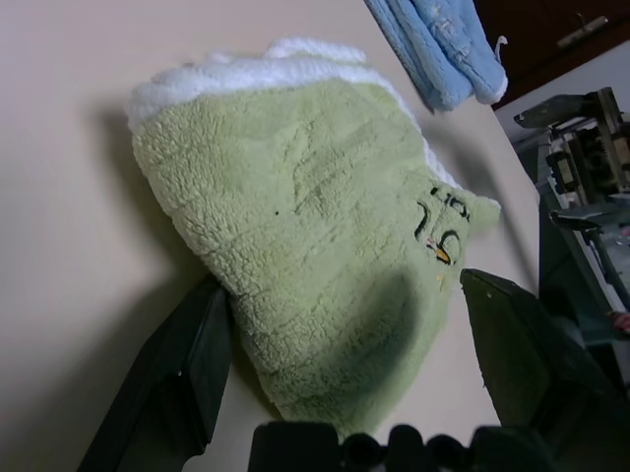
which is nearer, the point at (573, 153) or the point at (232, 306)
Depth-wise, of the point at (573, 153) and the point at (232, 306), the nearer is the point at (232, 306).
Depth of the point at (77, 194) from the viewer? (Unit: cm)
In this image, the depth of the point at (77, 194) is roughly 10.7 cm.
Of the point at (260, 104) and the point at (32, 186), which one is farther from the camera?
Between the point at (32, 186) and the point at (260, 104), the one lying at greater depth is the point at (260, 104).
